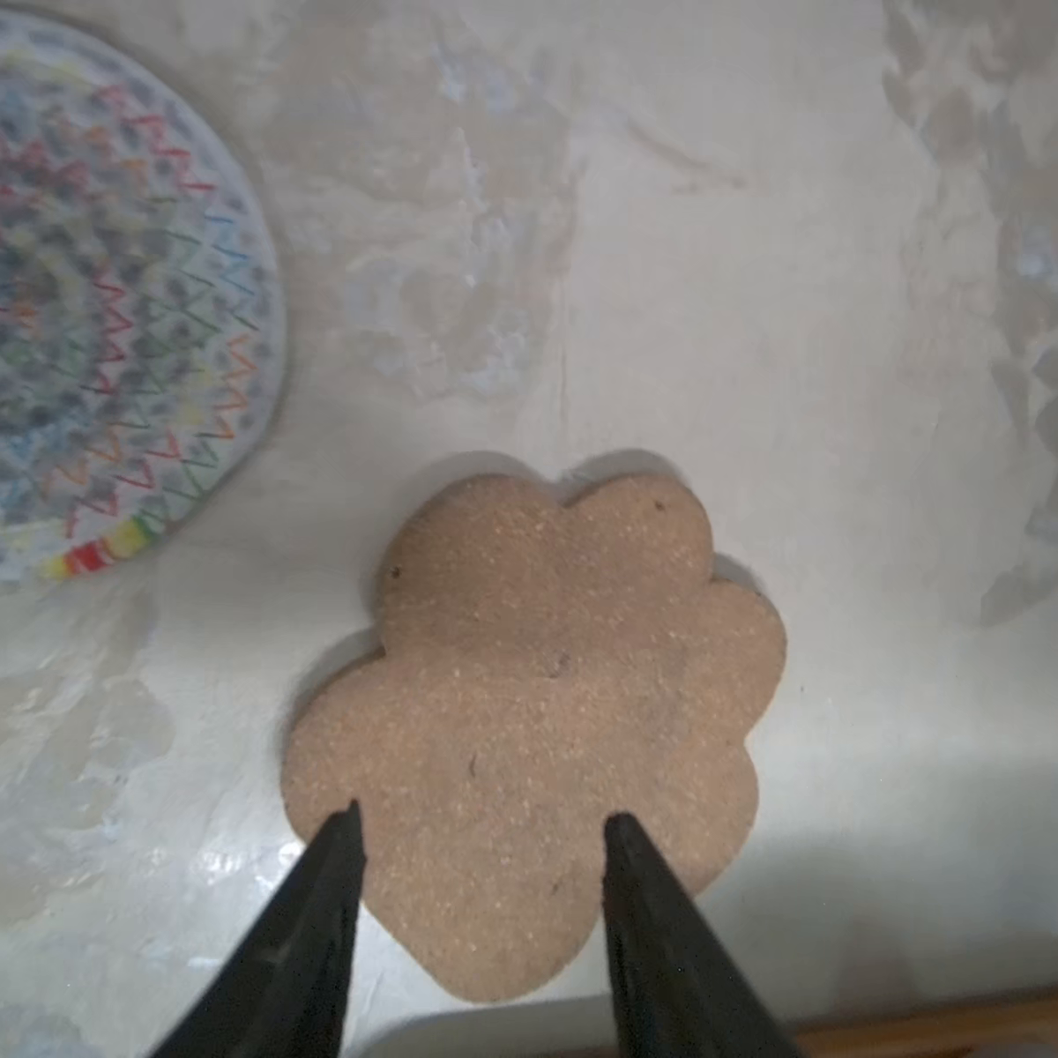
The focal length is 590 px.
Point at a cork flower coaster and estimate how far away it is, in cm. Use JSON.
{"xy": [564, 692], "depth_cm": 14.7}
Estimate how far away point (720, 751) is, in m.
0.157
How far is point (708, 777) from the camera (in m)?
0.157
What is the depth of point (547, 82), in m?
0.140
